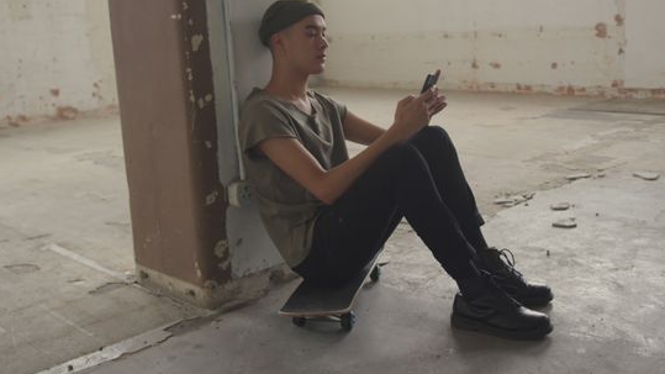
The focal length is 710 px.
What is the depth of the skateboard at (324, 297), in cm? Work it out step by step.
Endpoints: (278, 311), (380, 275)
Physical size ≈ 32.1 cm
Size in pixels = √((380 - 278)² + (311 - 275)²) = 108 px
Distance = focal length × physical size / size in pixels = 710 × 32.1 / 108 = 211.0 cm
